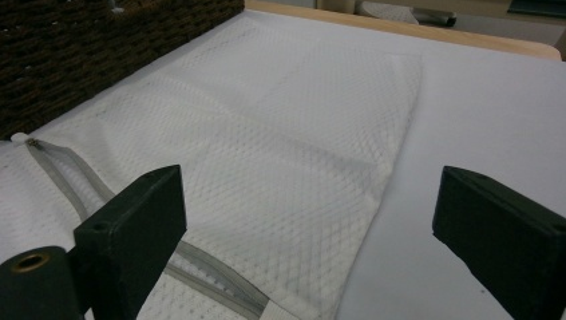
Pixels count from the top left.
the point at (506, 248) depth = 6.9cm
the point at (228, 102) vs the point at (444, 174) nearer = the point at (444, 174)
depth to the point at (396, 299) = 15.4cm
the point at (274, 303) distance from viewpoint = 15.3cm
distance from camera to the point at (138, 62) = 34.0cm
